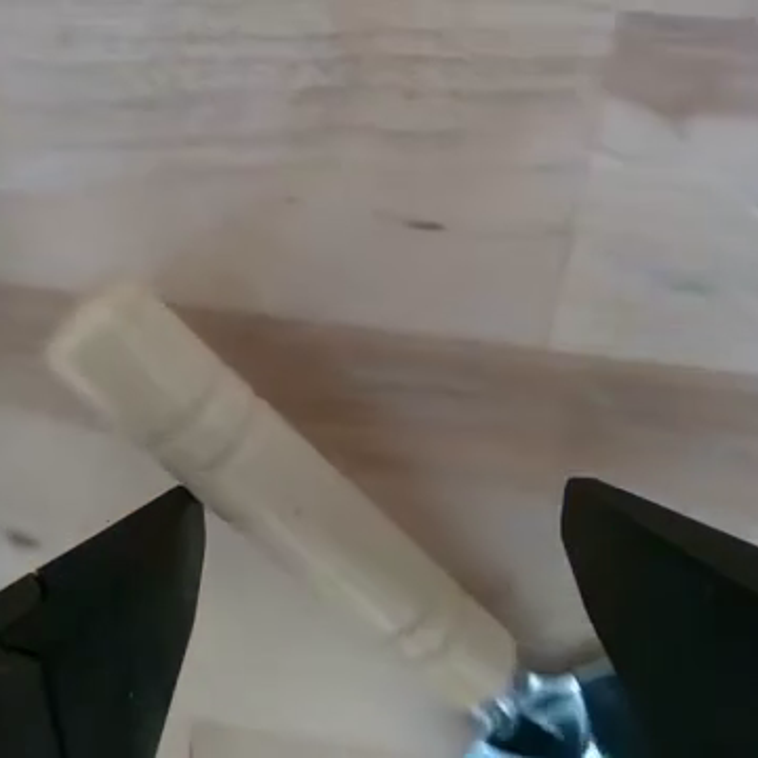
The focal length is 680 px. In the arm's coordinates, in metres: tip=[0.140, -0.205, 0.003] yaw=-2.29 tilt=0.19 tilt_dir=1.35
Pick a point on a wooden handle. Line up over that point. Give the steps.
Wooden handle: pixel (131, 356)
Spot straight below the gripper: (382, 489)
Gap right in the image ≈ -0.037 m
Gap up in the image ≈ 0.027 m
Image right, in the arm's axes = (cos(yaw), sin(yaw)) = (cos(-2.29), sin(-2.29)) = (-0.659, -0.752)
Image up, in the arm's axes = (-sin(yaw), cos(yaw)) = (0.752, -0.659)
Move = gap right · image right + gap up · image up = -0.037 · (-0.659, -0.752) + 0.027 · (0.752, -0.659) = (0.045, 0.010) m
Target = tip + move = (0.140, -0.205) + (0.045, 0.010) = (0.185, -0.195) m
Length of the move = √(0.045² + 0.010²) = 0.046 m
Already lined up (within 0.02 m)? 0.046 ≥ 0.02, so no
